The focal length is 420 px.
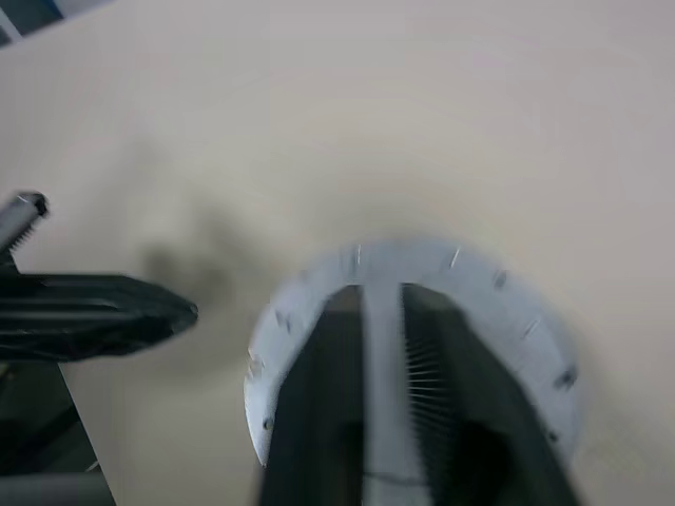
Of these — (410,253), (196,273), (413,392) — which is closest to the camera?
(413,392)

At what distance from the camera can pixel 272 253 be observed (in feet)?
0.684

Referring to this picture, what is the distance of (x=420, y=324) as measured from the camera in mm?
85

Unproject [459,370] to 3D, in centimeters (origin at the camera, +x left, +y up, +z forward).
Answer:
(-2.0, -1.9, 6.7)

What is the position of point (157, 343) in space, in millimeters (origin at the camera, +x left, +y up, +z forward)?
(65, -34, 155)

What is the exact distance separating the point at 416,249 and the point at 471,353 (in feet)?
0.137

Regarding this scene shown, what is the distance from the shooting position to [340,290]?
105 mm

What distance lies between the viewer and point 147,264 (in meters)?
0.221

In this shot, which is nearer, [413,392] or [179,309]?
[413,392]

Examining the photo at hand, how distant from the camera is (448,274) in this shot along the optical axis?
0.101 m

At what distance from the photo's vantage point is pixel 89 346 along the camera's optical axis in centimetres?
14.5

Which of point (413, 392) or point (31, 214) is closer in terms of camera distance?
point (413, 392)

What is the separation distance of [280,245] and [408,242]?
109 mm

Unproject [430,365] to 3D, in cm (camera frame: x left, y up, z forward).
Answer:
(-1.8, -2.0, 7.5)

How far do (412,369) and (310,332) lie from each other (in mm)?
21

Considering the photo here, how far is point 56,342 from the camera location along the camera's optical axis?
0.141 metres

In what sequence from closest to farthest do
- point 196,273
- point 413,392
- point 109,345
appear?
point 413,392, point 109,345, point 196,273

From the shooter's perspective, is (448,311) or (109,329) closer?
(448,311)

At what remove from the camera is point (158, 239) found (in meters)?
0.231

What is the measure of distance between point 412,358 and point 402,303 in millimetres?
16

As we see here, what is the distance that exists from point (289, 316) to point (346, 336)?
0.031 m

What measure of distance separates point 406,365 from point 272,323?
0.037 metres

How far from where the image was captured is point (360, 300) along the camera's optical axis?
0.320 ft
